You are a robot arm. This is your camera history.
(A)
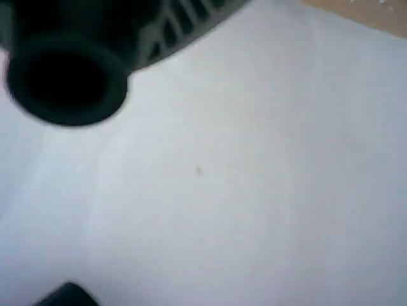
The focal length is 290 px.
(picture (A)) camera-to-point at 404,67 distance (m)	0.16
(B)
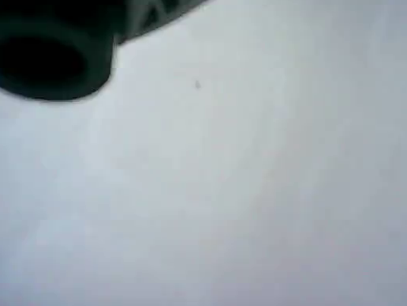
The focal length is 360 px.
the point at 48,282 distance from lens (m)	0.27
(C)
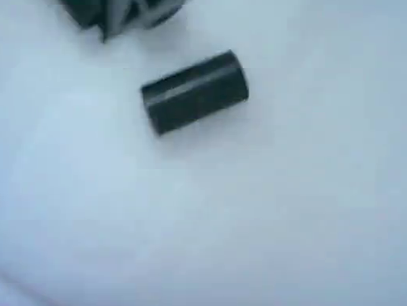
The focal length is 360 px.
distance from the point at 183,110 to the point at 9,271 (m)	0.18
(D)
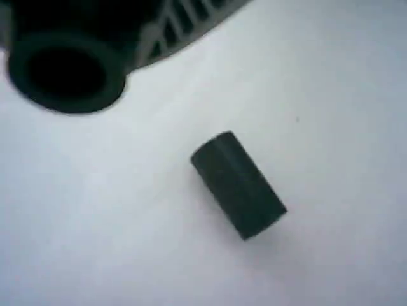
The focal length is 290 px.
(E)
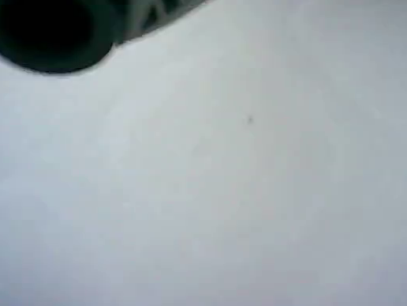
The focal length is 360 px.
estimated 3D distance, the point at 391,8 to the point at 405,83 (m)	0.04
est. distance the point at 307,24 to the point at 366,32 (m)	0.03
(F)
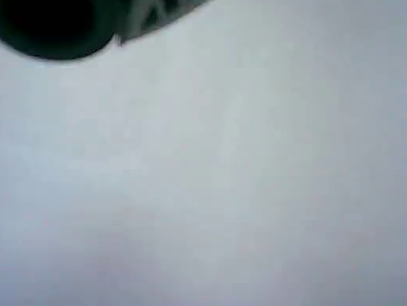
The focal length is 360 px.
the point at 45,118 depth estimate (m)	0.20
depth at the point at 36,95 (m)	0.19
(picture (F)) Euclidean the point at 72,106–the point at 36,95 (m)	0.02
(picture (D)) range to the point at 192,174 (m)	0.25
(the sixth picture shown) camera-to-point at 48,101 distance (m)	0.20
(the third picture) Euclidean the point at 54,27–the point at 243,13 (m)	0.15
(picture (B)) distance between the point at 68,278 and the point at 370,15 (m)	0.28
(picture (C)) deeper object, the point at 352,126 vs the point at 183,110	point at 352,126
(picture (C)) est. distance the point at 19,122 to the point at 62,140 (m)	0.03
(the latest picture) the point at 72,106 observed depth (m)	0.20
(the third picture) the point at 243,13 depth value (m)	0.29
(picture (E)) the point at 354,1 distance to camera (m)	0.18
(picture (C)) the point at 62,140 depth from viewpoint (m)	0.28
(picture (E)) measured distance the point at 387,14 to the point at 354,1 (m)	0.02
